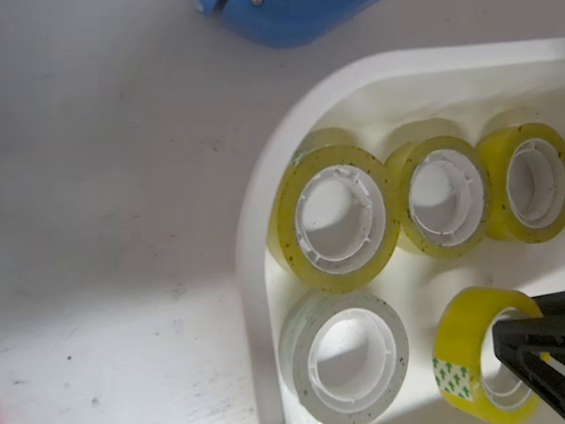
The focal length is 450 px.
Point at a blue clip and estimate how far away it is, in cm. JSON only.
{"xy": [276, 7], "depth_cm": 14.3}
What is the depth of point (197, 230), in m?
0.16
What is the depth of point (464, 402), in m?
0.17
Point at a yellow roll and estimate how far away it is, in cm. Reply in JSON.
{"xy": [525, 155], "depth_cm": 18.6}
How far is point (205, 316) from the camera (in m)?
0.16
